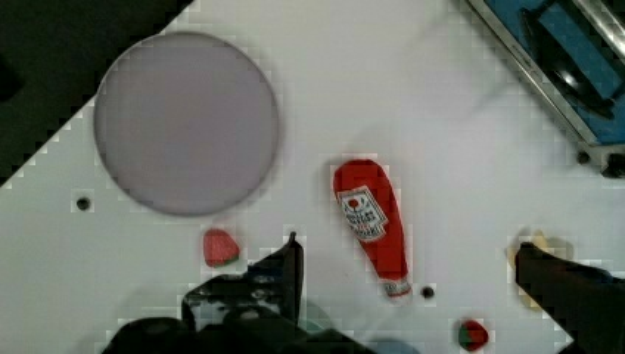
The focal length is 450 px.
Would you say the surface at x=294, y=329 is behind the surface at x=509, y=162, depth-wise, from the camera's view? Answer in JSON.
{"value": false}
Determine whether the ketchup at pixel x=372, y=221 is positioned at a distance of less than 0.24 m from the camera. Answer in JSON.
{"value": false}
Where along the depth axis is the surface at x=180, y=105, counting from the camera (metres)? Answer in JSON.
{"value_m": 0.542}
